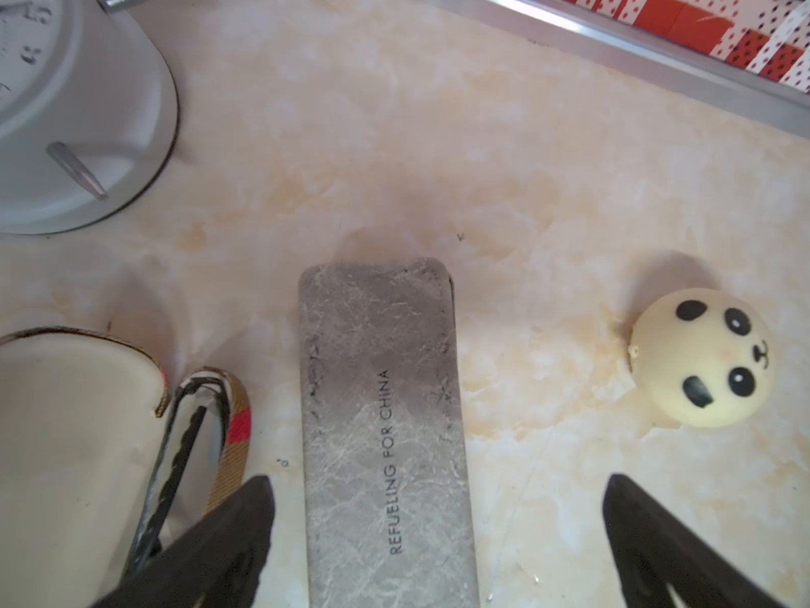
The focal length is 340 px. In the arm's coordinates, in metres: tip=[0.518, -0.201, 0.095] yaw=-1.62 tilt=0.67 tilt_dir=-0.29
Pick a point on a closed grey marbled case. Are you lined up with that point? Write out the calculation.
Closed grey marbled case: at (382, 421)
Where the gripper would land if lowered straight down: (415, 452)
Offset right in the picture ≈ -0.013 m
Offset up in the picture ≈ 0.012 m
Picture right, in the arm's axes = (cos(yaw), sin(yaw)) = (cos(-1.62), sin(-1.62)) = (-0.049, -0.999)
Picture up, in the arm's axes = (-sin(yaw), cos(yaw)) = (0.999, -0.049)
Move = offset right * picture right + offset up * picture up = -0.013 * (-0.049, -0.999) + 0.012 * (0.999, -0.049) = (0.013, 0.012) m
Goal = tip + move = (0.518, -0.201) + (0.013, 0.012) = (0.531, -0.189) m
Distance to move = sqrt(0.013^2 + 0.012^2) = 0.018 m
Lined up (within 0.02 m)? 0.018 < 0.02, so yes
